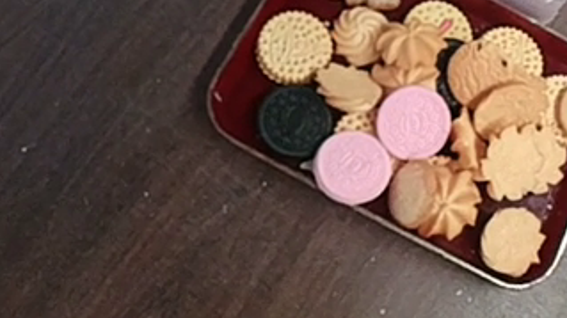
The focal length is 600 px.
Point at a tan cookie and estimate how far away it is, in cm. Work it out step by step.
Pixel: (295, 45)
Edges: (266, 74), (318, 21)
Size in the image = √((318 - 266)² + (74 - 21)²) = 74 px
Actual size ≈ 4.9 cm
Distance = focal length × actual size / size in the image = 600 × 4.9 / 74 = 39.7 cm
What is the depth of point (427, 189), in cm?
32.2
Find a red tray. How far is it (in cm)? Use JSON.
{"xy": [240, 86], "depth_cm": 37.6}
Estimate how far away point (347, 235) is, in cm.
35.1
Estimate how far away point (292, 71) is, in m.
0.37
